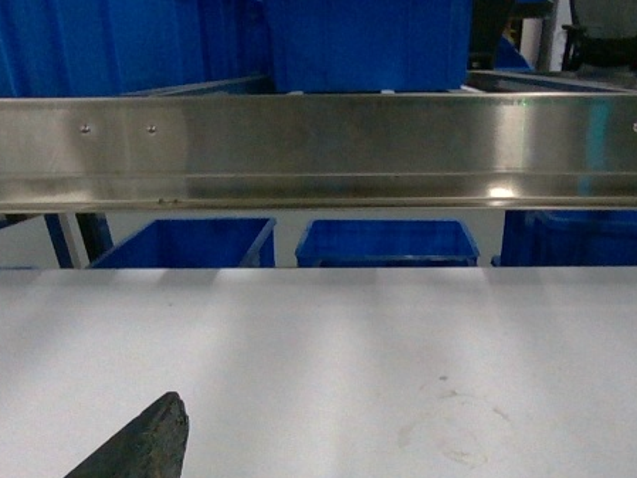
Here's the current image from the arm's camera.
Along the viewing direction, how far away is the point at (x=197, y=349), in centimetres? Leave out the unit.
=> 48
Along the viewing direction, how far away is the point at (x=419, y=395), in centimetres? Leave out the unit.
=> 40
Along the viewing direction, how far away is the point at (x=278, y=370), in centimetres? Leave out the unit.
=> 44
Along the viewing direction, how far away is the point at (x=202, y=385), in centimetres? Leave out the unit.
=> 43
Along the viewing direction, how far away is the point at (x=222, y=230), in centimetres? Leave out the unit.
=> 157
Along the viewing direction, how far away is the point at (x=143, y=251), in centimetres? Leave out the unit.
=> 150
